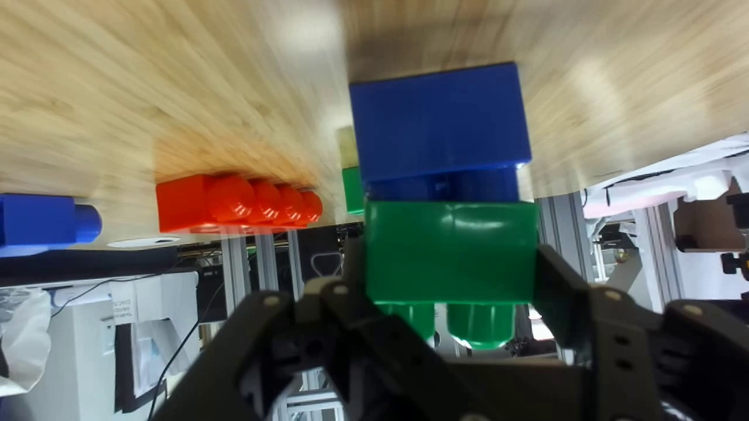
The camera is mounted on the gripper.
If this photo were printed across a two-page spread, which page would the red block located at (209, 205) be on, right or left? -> left
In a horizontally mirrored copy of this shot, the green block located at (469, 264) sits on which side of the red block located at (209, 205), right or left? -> left
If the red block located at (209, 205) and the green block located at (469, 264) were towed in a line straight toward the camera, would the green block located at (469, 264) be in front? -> yes
